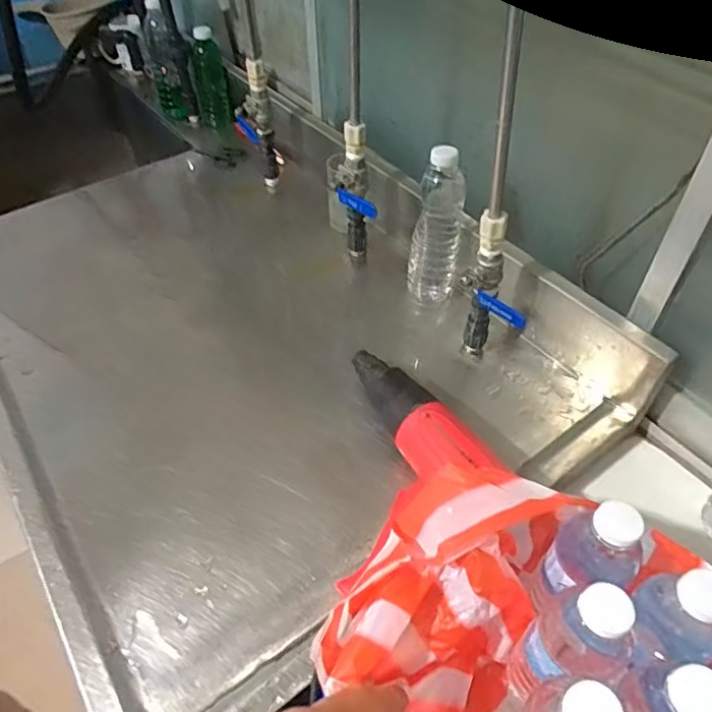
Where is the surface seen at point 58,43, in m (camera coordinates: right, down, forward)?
(-0.805, -0.847, 1.531)

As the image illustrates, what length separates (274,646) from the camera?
49.5 centimetres

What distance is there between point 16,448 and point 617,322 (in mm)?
696

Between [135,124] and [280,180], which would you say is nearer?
[280,180]

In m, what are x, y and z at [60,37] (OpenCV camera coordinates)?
(-0.800, -0.864, 1.532)

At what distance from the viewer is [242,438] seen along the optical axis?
2.189 feet

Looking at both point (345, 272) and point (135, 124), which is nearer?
point (345, 272)

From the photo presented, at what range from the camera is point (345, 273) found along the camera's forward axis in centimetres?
95.7

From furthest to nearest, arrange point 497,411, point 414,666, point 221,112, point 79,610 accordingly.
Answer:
point 221,112, point 497,411, point 79,610, point 414,666

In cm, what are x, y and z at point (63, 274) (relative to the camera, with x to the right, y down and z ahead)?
(-55.0, -15.4, 106.4)

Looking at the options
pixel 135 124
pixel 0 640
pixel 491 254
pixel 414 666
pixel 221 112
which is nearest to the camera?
pixel 414 666

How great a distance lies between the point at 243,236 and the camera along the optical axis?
104.6 centimetres

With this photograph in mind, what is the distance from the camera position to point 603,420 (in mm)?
646

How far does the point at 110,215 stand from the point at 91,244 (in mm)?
74

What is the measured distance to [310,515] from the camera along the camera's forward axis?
0.600m

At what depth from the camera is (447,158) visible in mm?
656

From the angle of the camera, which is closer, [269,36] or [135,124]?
[269,36]

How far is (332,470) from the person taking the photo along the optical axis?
636 mm

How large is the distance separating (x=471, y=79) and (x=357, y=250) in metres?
0.275

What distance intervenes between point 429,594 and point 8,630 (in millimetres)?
1584

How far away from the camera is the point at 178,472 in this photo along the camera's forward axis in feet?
2.089

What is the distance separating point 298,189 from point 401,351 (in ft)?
1.265

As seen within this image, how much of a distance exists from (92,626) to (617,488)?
0.557m
